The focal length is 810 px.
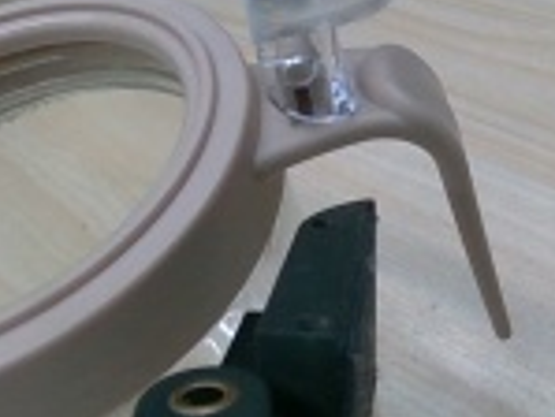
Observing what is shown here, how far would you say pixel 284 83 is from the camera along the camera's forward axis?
0.350ft

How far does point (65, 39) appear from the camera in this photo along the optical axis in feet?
0.465

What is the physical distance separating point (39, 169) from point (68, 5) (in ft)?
0.438

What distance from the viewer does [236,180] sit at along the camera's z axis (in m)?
0.107

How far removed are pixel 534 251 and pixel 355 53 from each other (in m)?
0.100

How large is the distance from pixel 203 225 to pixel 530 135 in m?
0.145

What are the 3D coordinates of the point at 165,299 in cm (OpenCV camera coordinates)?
(-1.3, 1.1, 10.2)

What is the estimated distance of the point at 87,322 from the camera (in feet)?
0.317

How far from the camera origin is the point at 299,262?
9.8 cm

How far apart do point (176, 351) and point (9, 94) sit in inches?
2.81

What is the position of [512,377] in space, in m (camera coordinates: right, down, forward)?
(0.052, 0.038, 0.174)

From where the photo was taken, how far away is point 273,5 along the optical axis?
10.2 cm

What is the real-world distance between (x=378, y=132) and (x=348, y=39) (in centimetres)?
17.2

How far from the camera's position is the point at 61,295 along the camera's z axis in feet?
0.326

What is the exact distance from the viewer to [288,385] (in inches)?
2.93

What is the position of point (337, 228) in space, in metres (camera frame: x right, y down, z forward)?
(0.007, 0.002, 0.096)

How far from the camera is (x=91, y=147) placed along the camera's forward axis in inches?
10.58
